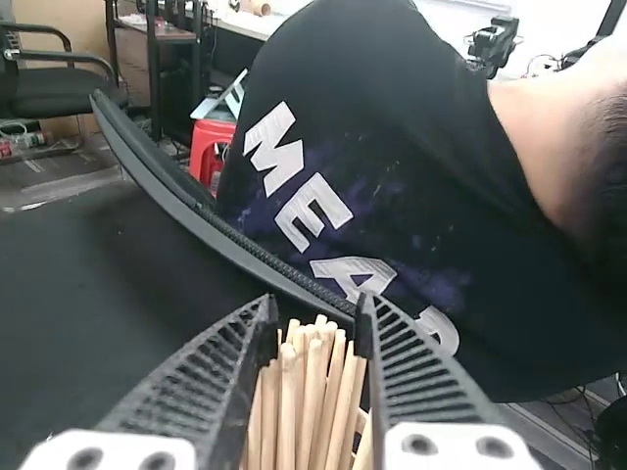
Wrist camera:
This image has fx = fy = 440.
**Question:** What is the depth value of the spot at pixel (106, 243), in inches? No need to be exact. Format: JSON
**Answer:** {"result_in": 19}

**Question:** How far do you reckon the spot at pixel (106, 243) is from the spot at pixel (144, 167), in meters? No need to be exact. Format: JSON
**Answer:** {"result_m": 0.12}

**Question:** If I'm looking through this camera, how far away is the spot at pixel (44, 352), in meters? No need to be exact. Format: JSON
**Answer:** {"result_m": 0.36}

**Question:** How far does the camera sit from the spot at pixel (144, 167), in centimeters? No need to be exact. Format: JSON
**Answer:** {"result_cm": 41}

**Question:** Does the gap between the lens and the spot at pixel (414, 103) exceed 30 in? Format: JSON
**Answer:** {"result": false}

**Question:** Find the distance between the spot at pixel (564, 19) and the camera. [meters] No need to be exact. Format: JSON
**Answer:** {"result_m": 1.32}

